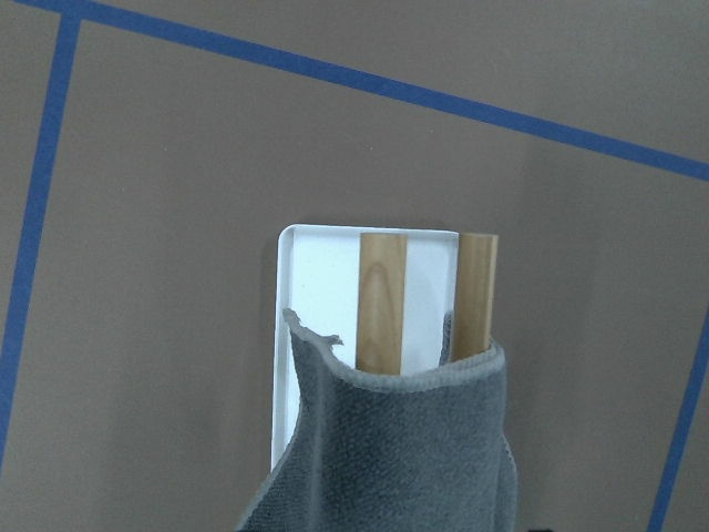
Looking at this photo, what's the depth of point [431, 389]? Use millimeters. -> It's 162 millimeters away.
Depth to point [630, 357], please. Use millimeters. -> The camera is 317 millimeters from point [630, 357].
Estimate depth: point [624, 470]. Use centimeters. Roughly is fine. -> The depth is 32 centimeters.
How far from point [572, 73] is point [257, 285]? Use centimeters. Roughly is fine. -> I get 22 centimeters.
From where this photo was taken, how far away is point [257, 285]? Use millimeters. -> Point [257, 285] sits about 287 millimeters away.
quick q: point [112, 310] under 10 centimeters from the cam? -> No.
